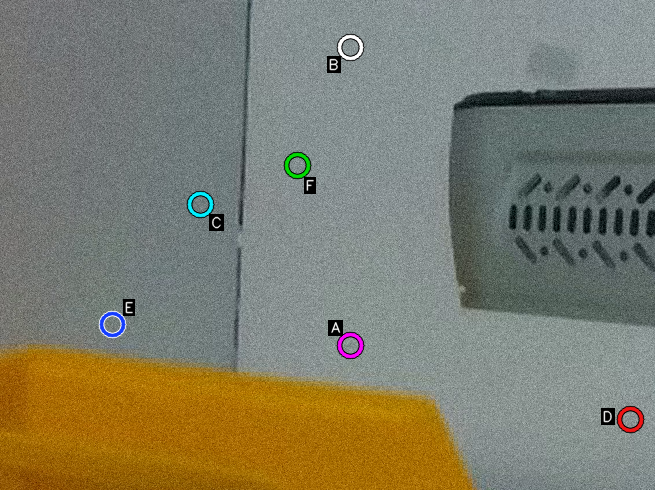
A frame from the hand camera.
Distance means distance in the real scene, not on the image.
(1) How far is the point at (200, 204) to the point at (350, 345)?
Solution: approx. 13.7 centimeters
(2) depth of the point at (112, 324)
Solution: approx. 79.3 centimeters
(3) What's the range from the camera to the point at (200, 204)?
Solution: approx. 88.5 centimeters
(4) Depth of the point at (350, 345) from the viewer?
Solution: approx. 92.1 centimeters
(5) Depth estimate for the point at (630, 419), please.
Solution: approx. 86.2 centimeters
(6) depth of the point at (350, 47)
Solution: approx. 90.9 centimeters
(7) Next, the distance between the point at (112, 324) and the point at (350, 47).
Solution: approx. 24.8 centimeters
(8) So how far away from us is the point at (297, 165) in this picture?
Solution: approx. 92.7 centimeters
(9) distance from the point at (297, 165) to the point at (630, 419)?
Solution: approx. 26.8 centimeters
